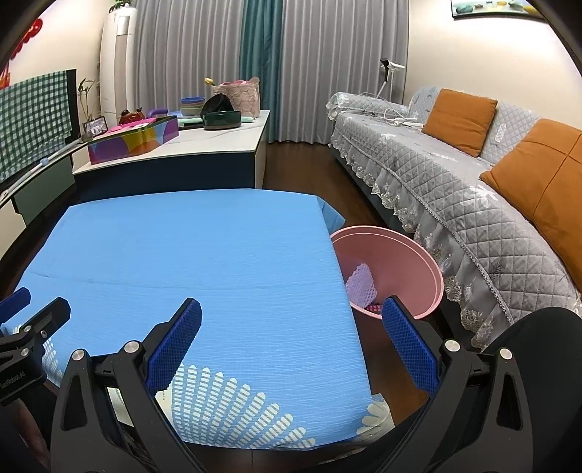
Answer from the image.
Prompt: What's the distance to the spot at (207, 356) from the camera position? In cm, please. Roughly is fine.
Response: 20

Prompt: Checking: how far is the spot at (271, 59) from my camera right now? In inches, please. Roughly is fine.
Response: 64

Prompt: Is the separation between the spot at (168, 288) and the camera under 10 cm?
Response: no

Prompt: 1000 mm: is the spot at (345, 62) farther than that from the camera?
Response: yes

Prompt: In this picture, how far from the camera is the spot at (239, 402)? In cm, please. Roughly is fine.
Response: 17

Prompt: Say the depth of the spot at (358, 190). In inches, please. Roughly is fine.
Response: 52

